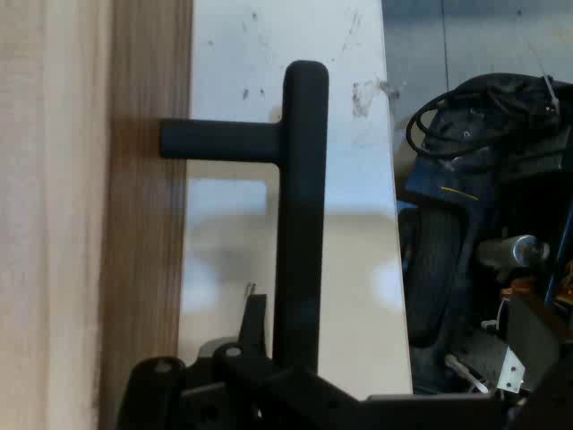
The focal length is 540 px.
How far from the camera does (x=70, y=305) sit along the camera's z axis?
0.128 metres

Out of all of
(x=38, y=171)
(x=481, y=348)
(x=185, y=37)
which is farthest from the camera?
(x=481, y=348)

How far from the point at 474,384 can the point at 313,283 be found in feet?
1.616

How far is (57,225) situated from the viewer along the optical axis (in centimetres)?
12.6

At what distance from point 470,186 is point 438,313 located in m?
0.157

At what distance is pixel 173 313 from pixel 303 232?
8.4 cm

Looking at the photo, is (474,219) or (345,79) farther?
(474,219)

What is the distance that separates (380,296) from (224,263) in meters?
0.073

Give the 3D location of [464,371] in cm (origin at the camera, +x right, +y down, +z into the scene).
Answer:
(20.0, 17.8, 61.7)

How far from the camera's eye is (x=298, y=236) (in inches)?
7.10

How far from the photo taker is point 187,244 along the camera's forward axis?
0.250m

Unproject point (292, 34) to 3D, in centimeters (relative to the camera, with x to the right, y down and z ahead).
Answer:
(0.2, -8.4, 25.4)

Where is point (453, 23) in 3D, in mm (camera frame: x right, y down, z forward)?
(253, -290, 830)

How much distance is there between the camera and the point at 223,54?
0.832ft

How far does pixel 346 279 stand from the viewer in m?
0.248

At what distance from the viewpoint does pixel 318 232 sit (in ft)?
0.597

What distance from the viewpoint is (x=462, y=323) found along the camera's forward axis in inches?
25.39

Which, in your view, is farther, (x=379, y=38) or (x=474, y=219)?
(x=474, y=219)

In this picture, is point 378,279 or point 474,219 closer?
point 378,279

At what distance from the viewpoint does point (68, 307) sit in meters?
0.128

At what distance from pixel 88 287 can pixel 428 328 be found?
1.881ft

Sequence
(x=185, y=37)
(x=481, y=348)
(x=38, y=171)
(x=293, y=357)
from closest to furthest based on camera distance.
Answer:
(x=38, y=171) < (x=293, y=357) < (x=185, y=37) < (x=481, y=348)

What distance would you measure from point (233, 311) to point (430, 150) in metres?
0.479
